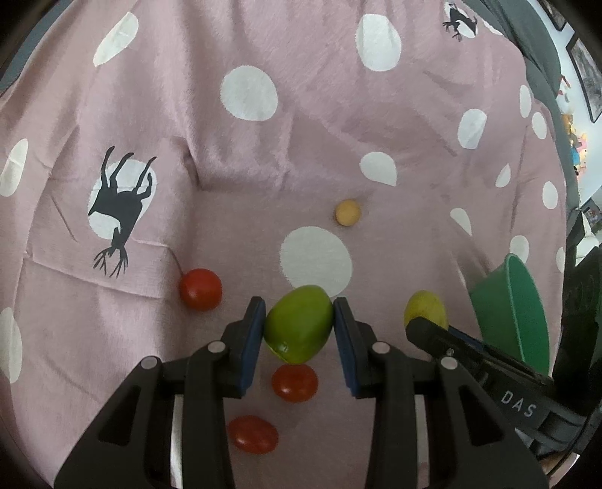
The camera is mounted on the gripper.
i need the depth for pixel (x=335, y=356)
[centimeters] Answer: Around 16 centimeters.
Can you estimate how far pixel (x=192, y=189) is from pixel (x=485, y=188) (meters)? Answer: Around 0.50 meters.
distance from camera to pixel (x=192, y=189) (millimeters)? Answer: Around 170 millimeters.
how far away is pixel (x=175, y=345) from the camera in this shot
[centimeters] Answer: Around 11 centimeters.
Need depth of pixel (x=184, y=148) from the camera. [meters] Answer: Around 0.16 meters.
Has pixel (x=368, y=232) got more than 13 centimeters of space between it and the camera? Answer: Yes.
